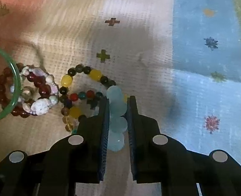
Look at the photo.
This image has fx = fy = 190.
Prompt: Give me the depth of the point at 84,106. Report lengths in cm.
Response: 20.9

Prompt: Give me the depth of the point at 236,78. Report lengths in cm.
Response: 22.1

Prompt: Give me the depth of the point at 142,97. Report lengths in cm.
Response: 21.0

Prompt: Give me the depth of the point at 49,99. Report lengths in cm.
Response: 20.4

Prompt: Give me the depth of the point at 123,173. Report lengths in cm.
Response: 18.8

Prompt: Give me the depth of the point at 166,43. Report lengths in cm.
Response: 23.5

